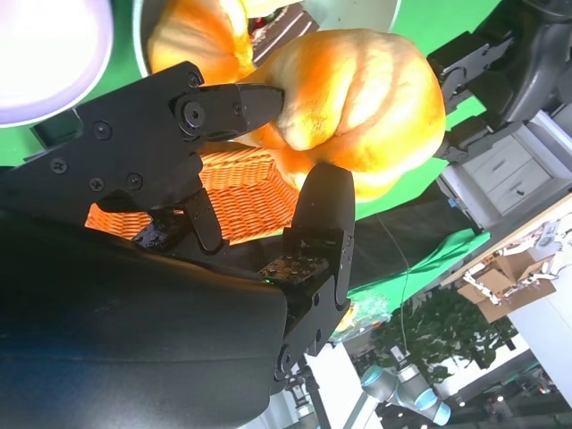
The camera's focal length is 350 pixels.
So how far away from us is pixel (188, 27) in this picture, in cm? Pixel (188, 27) sits about 23.0 centimetres away.
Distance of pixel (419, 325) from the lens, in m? Its depth is about 3.955 metres.
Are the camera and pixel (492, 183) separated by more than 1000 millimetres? yes
